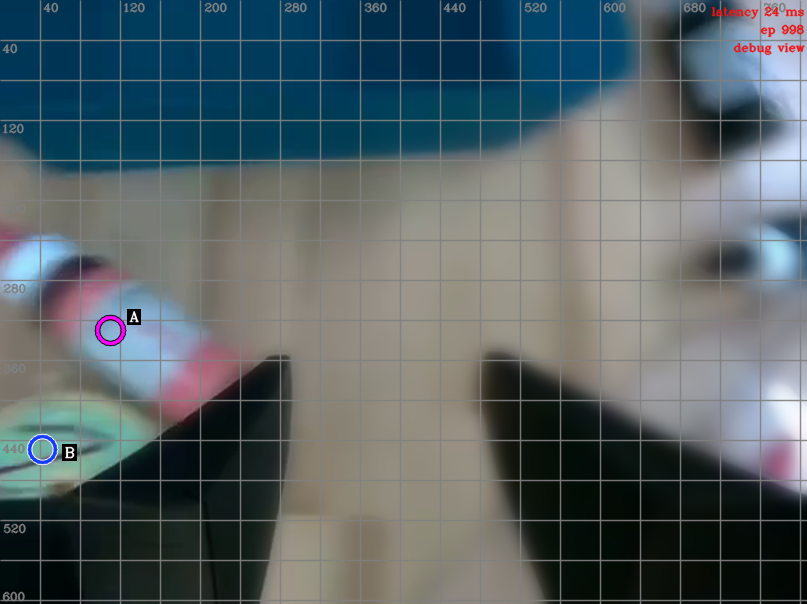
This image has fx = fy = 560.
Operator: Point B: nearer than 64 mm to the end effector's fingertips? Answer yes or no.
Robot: No
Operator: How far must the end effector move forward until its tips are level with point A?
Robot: 83 mm
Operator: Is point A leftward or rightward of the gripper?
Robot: Left
